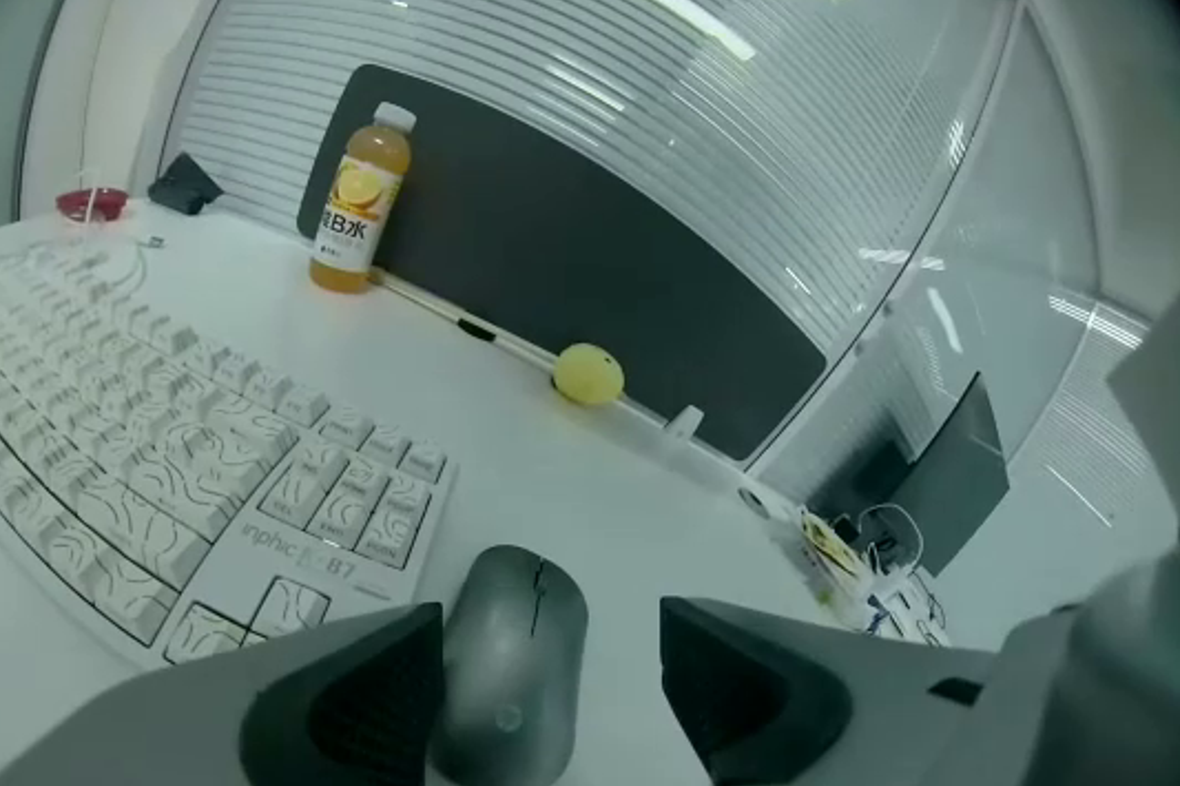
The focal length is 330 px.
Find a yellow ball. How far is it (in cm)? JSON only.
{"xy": [590, 375], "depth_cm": 36.3}
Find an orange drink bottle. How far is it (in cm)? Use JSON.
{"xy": [359, 198], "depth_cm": 23.6}
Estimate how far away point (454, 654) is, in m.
0.108
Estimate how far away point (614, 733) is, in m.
0.123
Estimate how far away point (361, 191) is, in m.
0.233
